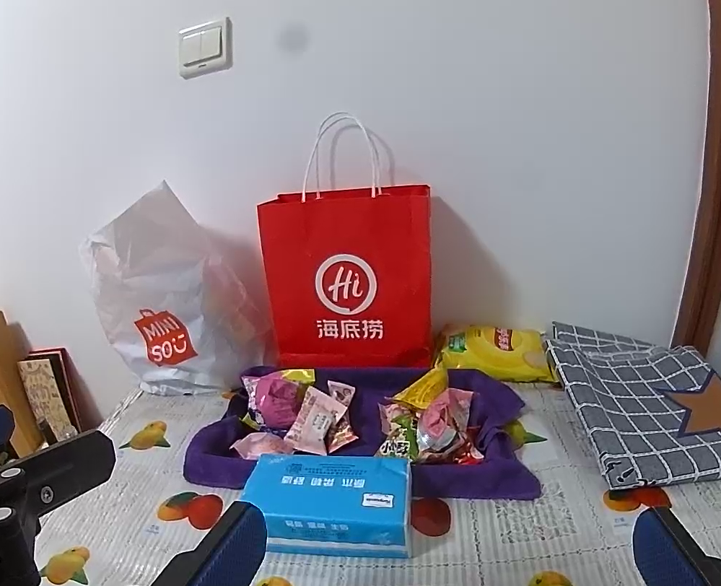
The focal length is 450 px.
Q1. How far is the folded checked cloth at pixel (649, 410) away from pixel (250, 154) (centimetres)? Format: JSON
A1. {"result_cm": 68}

Q2. Between the yellow chip bag at pixel (501, 353) and pixel (254, 334), what's the distance (centimetres)? Format: JSON
A2. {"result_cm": 37}

Q3. Checking: how far is the yellow chip bag at pixel (501, 353) from my camera right now (centimetres)? Format: JSON
A3. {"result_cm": 62}

Q4. Less than 30 cm between the lens and pixel (250, 154)? Format: JSON
A4. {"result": false}

Q5. Is pixel (254, 334) nearer to the camera than the folded checked cloth at pixel (649, 410), or the other way round? Format: JSON
A5. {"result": "folded checked cloth at pixel (649, 410)"}

Q6. If you measured straight from pixel (403, 188) to pixel (358, 402) with a ruler, what would you get (centimetres)? Format: JSON
A6. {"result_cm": 31}

